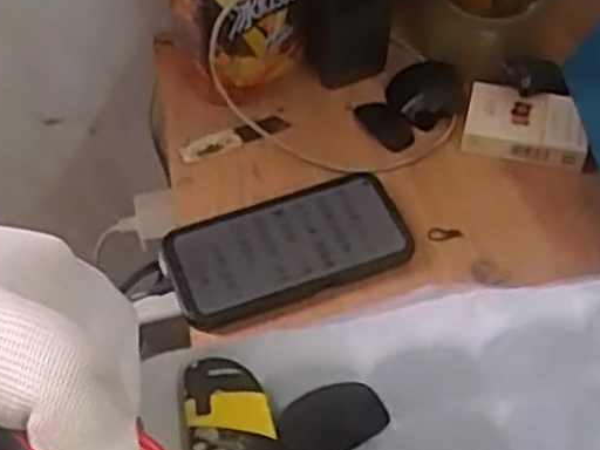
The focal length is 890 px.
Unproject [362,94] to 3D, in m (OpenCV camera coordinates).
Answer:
(0.050, -0.105, 0.723)

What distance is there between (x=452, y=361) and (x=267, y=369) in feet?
0.31

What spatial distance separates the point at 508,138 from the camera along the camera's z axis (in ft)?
2.22

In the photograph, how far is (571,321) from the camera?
0.46 meters

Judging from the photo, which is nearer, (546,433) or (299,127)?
(546,433)

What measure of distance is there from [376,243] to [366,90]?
0.16 m

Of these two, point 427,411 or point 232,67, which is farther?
point 232,67

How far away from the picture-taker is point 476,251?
636 mm

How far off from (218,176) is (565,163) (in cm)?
25.7

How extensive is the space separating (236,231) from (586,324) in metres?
0.26

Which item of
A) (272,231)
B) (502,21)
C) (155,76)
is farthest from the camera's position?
(155,76)

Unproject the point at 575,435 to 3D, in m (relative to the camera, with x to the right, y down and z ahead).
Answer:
(0.127, 0.097, 0.421)

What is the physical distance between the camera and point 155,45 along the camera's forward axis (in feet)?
2.50

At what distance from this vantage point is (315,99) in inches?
28.32

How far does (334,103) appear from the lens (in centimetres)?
72.3

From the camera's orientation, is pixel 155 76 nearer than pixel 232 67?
No

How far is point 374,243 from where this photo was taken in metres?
0.62

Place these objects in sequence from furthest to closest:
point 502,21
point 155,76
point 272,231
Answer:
point 155,76, point 502,21, point 272,231

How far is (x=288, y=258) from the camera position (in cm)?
61.8

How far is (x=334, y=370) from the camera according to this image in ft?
1.43

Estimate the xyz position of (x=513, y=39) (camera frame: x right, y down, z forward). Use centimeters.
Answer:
(16.8, -14.6, 71.3)

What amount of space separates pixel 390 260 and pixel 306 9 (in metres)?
0.20

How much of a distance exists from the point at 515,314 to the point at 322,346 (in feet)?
0.33
